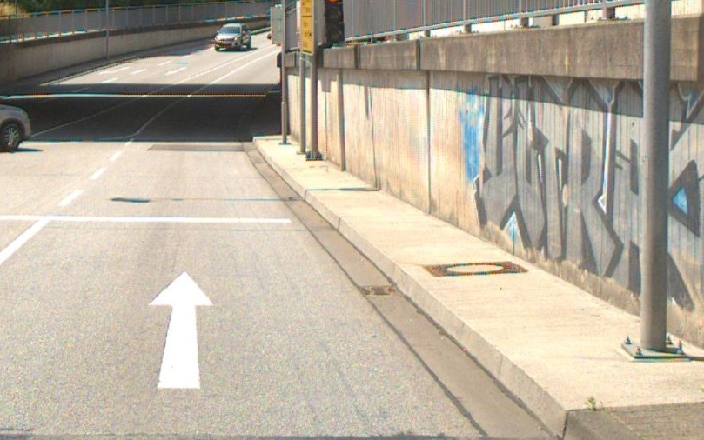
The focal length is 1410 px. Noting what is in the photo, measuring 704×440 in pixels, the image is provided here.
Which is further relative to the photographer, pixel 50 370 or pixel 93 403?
pixel 50 370

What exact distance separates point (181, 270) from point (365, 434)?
234 inches

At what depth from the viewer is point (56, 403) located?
6.96 meters

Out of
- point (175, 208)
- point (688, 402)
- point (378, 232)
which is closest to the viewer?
point (688, 402)

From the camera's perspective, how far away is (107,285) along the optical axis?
11.3 m

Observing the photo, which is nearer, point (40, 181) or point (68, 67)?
point (40, 181)

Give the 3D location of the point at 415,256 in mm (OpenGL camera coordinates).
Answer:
(542, -300, -12378)

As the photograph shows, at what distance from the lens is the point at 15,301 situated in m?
10.3

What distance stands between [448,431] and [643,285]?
256cm

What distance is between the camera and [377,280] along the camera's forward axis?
11.9 meters

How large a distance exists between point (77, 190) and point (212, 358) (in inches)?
563

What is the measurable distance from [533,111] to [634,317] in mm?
3134

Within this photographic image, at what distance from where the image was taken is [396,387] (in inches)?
301

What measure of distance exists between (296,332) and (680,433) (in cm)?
373

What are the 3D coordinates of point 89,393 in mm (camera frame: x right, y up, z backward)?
(-1349, -849, -7214)

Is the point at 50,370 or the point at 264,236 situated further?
the point at 264,236

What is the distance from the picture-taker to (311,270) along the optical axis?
1247 cm

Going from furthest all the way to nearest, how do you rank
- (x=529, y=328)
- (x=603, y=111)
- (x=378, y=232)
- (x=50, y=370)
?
(x=378, y=232) → (x=603, y=111) → (x=529, y=328) → (x=50, y=370)

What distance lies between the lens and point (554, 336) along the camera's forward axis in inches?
327

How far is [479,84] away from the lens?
13.7 metres

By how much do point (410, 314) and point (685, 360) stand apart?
294cm

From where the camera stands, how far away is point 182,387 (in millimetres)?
7521

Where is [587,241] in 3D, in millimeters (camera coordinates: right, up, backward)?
(1671, -137, -10231)
